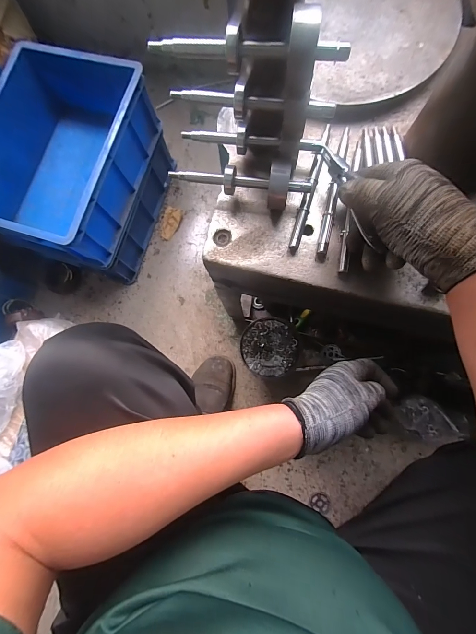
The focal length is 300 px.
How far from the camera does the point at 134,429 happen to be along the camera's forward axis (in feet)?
0.892

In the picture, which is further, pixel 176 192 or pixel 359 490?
pixel 176 192

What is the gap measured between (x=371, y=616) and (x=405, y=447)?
54.7cm

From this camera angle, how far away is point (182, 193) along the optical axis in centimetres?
86.7

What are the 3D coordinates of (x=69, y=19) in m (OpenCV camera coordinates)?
(-0.489, -0.866, 0.872)

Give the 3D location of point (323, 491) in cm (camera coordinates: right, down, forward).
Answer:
(20.4, 41.6, 71.5)

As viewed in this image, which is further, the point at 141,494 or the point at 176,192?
the point at 176,192

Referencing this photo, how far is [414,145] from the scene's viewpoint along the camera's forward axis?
0.343 m

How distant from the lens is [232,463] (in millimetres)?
274

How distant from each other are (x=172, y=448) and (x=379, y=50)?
0.506 meters

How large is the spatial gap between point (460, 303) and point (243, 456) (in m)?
0.227

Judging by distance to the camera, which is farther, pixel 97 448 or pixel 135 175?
pixel 135 175

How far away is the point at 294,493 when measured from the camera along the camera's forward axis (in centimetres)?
71.7

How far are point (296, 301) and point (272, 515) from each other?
0.501 m

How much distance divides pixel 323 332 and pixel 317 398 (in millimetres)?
472

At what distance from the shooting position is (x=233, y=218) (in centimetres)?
36.7

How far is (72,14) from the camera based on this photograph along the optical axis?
2.824ft

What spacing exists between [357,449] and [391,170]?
664 mm

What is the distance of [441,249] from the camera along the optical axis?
8.92 inches

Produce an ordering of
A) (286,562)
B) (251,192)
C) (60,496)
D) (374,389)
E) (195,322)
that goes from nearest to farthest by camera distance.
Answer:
(60,496) → (286,562) → (374,389) → (251,192) → (195,322)

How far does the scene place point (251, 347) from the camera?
642 mm

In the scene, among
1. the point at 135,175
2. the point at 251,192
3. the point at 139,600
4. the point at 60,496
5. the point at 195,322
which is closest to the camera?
the point at 60,496

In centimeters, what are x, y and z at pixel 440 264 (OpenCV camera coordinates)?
(15.9, -4.1, 23.5)
